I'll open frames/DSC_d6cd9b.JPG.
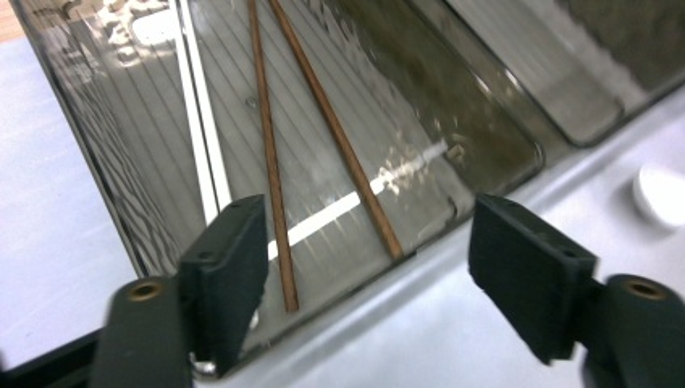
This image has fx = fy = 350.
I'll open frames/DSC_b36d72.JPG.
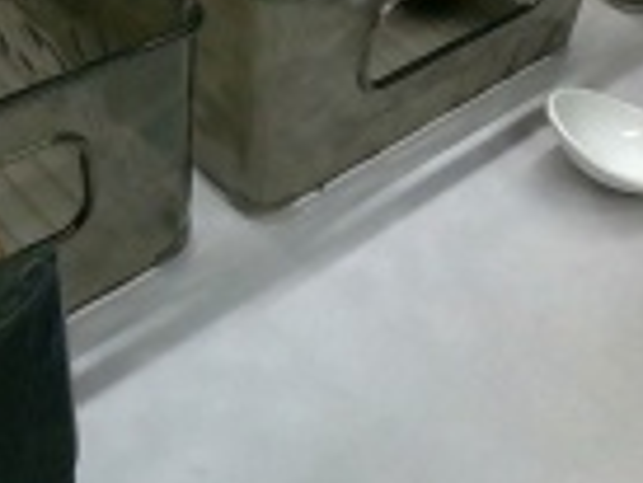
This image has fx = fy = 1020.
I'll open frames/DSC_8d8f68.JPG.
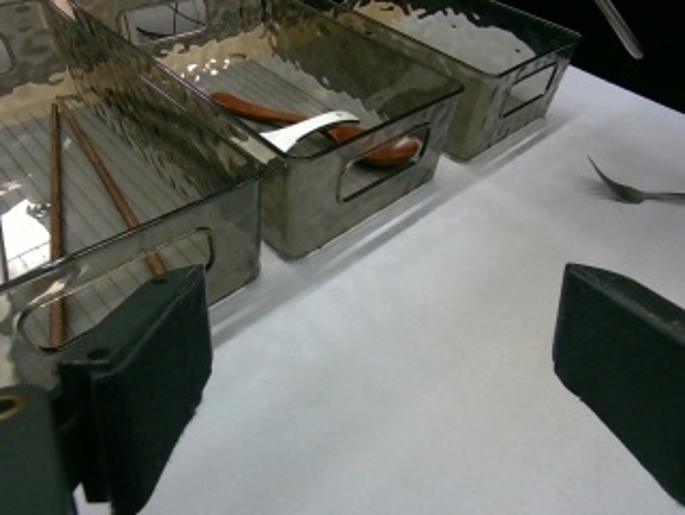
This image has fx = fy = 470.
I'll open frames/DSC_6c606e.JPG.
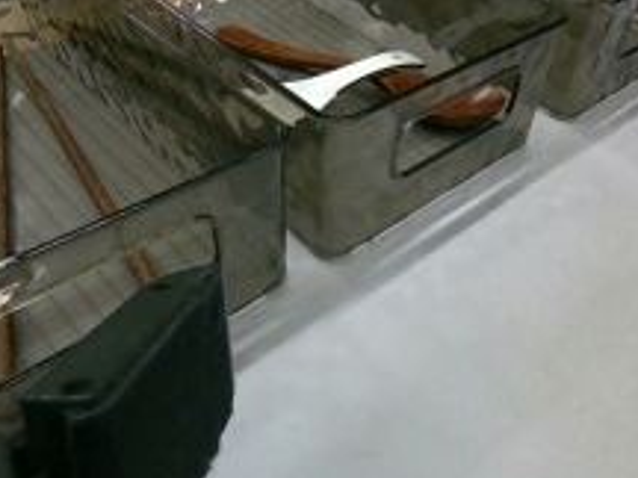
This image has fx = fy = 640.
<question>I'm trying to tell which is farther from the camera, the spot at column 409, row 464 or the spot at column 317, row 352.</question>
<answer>The spot at column 317, row 352 sits farther back.</answer>
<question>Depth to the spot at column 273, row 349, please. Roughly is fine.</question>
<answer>Estimated at 26 centimetres.</answer>
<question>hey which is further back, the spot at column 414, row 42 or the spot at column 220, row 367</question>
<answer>the spot at column 414, row 42</answer>
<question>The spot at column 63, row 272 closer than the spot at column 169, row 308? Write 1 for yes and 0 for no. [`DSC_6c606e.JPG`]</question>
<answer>0</answer>
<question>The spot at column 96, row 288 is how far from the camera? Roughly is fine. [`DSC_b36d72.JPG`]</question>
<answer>Maybe 26 centimetres.</answer>
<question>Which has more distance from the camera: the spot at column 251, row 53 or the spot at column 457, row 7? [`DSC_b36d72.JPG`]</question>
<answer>The more distant is the spot at column 457, row 7.</answer>
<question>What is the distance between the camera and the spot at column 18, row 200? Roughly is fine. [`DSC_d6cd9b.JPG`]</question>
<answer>Maybe 18 centimetres.</answer>
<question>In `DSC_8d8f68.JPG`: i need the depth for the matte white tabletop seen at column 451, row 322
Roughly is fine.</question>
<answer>Somewhere near 27 centimetres.</answer>
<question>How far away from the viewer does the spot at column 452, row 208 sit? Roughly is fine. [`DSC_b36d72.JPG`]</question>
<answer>Its depth is about 30 centimetres.</answer>
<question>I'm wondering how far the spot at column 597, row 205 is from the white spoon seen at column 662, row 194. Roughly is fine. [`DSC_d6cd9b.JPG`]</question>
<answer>Around 4 centimetres, point to point.</answer>
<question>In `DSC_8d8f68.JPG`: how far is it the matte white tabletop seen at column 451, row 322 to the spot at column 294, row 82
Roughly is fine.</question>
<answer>I get 29 centimetres.</answer>
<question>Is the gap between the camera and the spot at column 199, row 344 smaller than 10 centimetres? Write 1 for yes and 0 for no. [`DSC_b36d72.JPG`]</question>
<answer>0</answer>
